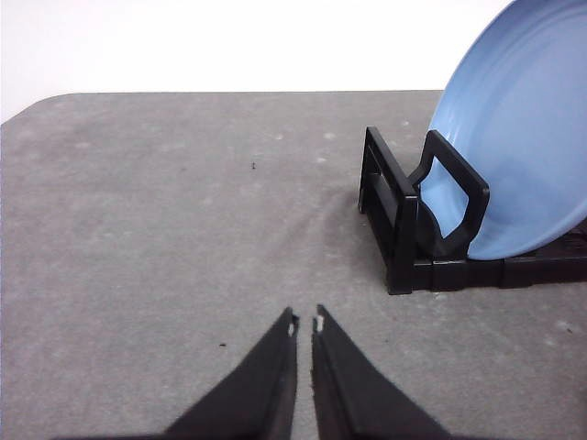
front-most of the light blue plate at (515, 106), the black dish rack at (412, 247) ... The black dish rack
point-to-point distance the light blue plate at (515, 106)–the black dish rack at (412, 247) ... 5.7 inches
